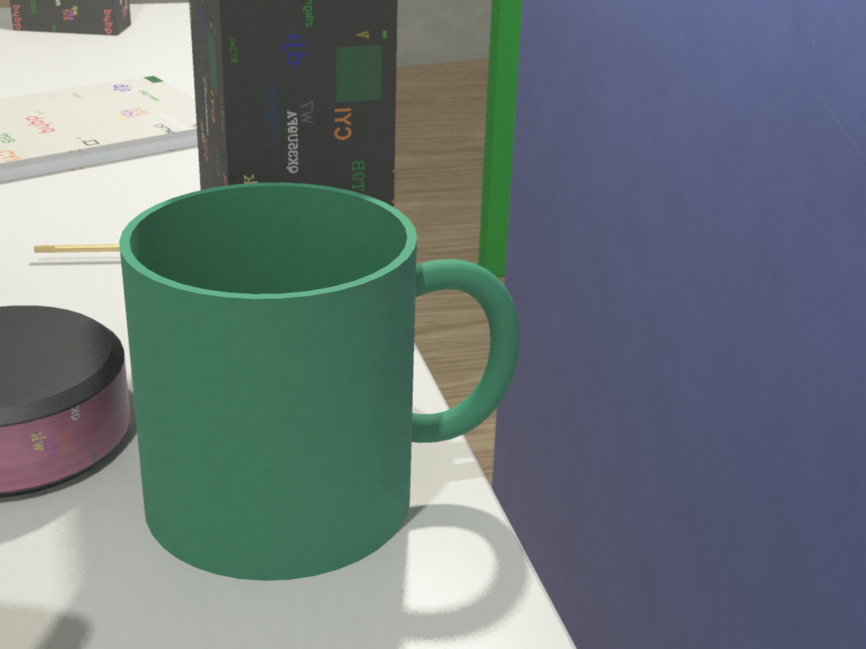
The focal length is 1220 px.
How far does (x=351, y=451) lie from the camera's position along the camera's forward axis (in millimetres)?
369

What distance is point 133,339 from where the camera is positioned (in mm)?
368

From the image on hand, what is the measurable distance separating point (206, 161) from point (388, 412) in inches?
6.60

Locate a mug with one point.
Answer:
[288,376]

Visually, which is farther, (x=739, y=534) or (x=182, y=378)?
(x=739, y=534)

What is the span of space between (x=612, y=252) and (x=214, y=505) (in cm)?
68.4

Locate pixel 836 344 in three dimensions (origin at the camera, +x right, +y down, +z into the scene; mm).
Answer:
(231, 11, 703)

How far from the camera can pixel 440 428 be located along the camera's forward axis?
0.415 metres

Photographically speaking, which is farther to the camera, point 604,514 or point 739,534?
point 604,514

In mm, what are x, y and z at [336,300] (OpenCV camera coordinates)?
(-27, -7, 343)

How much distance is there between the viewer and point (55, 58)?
90.2cm

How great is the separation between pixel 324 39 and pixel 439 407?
0.146 metres

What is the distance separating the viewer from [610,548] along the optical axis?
1076mm

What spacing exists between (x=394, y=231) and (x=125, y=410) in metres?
0.126

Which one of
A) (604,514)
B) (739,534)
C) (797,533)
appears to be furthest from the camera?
(604,514)

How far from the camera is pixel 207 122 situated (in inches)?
18.77

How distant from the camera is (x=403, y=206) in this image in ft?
8.207

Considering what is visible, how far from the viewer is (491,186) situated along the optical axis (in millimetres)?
2121
